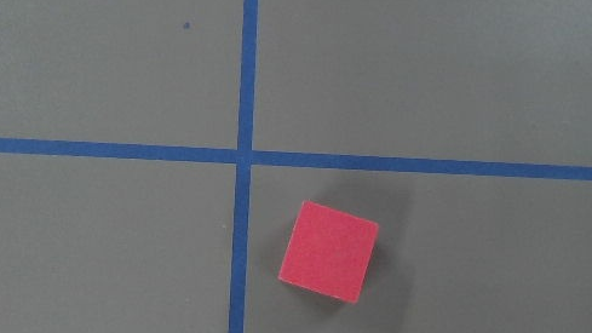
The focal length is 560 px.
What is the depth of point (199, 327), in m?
0.380
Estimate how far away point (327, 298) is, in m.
0.388
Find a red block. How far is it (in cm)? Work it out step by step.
Location: (333, 242)
Endpoints: (317, 291), (341, 212)
Size in the image = sqrt((341 - 317)^2 + (291 - 212)^2) = 83 px
True size ≈ 5.0 cm
Depth = focal length * true size / size in the image = 560 * 5.0 / 83 = 33.7 cm
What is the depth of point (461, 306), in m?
0.394
